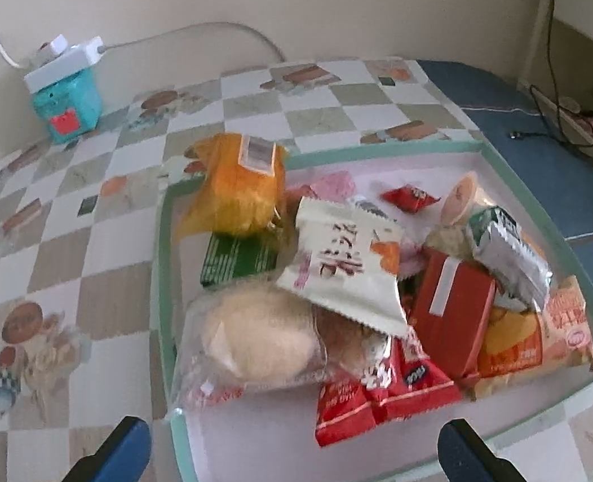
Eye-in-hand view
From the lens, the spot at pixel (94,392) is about 18.0cm away.
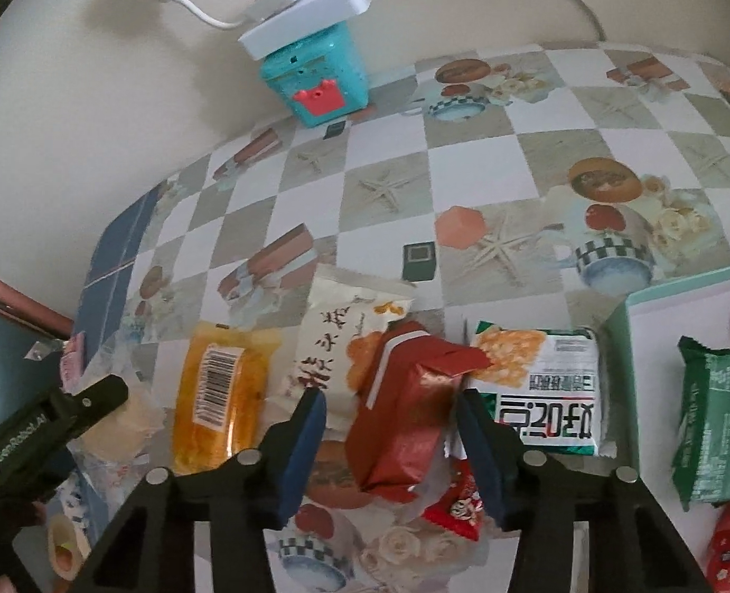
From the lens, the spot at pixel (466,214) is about 18.2cm away.
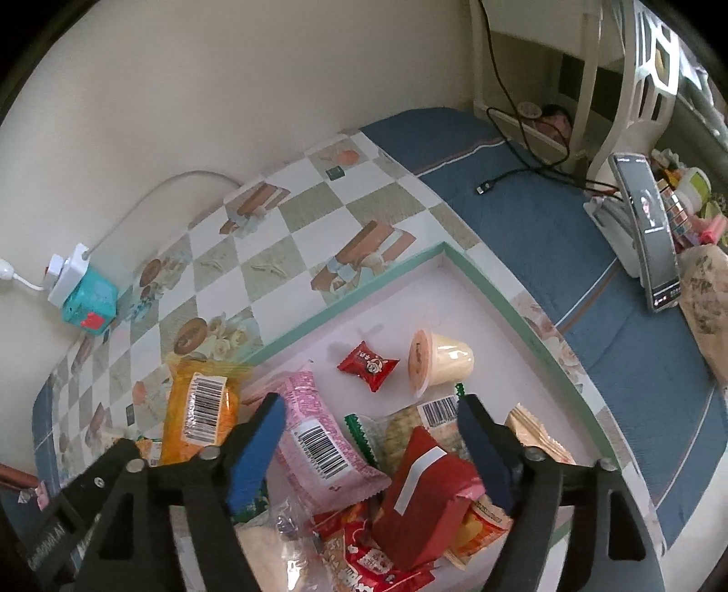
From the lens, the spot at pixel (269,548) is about 11.8cm away.
